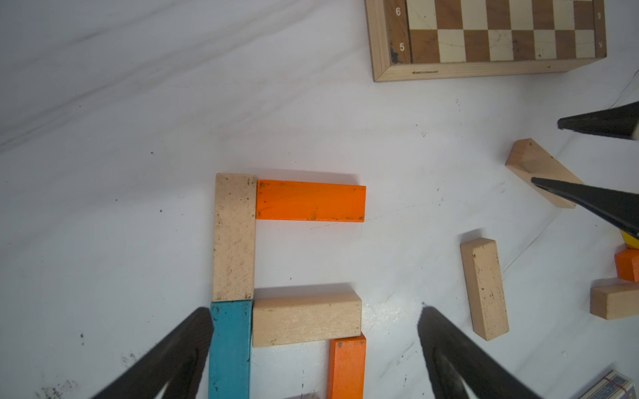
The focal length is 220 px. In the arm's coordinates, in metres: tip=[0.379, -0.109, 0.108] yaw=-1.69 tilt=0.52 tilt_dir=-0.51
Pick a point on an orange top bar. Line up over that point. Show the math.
Orange top bar: at (310, 200)
Going straight down, the gripper lands at: (292, 258)
Offset right in the picture ≈ 0.013 m
Offset up in the picture ≈ 0.046 m
Picture right, in the arm's axes = (cos(yaw), sin(yaw)) = (cos(-1.69), sin(-1.69)) = (-0.119, -0.993)
Picture up, in the arm's axes = (-sin(yaw), cos(yaw)) = (0.993, -0.119)
Move = offset right × picture right + offset up × picture up = 0.013 × (-0.119, -0.993) + 0.046 × (0.993, -0.119) = (0.044, -0.018) m
New position = tip + move = (0.379, -0.109) + (0.044, -0.018) = (0.423, -0.127) m
Distance to move = √(0.044² + (-0.018)²) = 0.048 m
Lined up before moving (within 0.02 m)? 0.048 ≥ 0.02, so no
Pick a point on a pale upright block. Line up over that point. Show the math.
Pale upright block: at (233, 236)
Going straight down, the gripper lands at: (292, 258)
Offset right in the picture ≈ -0.045 m
Offset up in the picture ≈ 0.022 m
Picture right, in the arm's axes = (cos(yaw), sin(yaw)) = (cos(-1.69), sin(-1.69)) = (-0.119, -0.993)
Picture up, in the arm's axes = (-sin(yaw), cos(yaw)) = (0.993, -0.119)
Move = offset right × picture right + offset up × picture up = -0.045 × (-0.119, -0.993) + 0.022 × (0.993, -0.119) = (0.027, 0.042) m
New position = tip + move = (0.379, -0.109) + (0.027, 0.042) = (0.406, -0.067) m
Distance to move = √(0.027² + 0.042²) = 0.050 m
Lined up before moving (within 0.02 m)? 0.050 ≥ 0.02, so no
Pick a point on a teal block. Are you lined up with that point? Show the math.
Teal block: at (230, 348)
Going straight down, the gripper lands at: (292, 258)
Offset right in the picture ≈ -0.048 m
Offset up in the picture ≈ -0.057 m
Picture right, in the arm's axes = (cos(yaw), sin(yaw)) = (cos(-1.69), sin(-1.69)) = (-0.119, -0.993)
Picture up, in the arm's axes = (-sin(yaw), cos(yaw)) = (0.993, -0.119)
Move = offset right × picture right + offset up × picture up = -0.048 × (-0.119, -0.993) + (-0.057) × (0.993, -0.119) = (-0.051, 0.054) m
New position = tip + move = (0.379, -0.109) + (-0.051, 0.054) = (0.328, -0.055) m
Distance to move = √((-0.051)² + 0.054²) = 0.074 m
Lined up (within 0.02 m)? 0.074 ≥ 0.02, so no
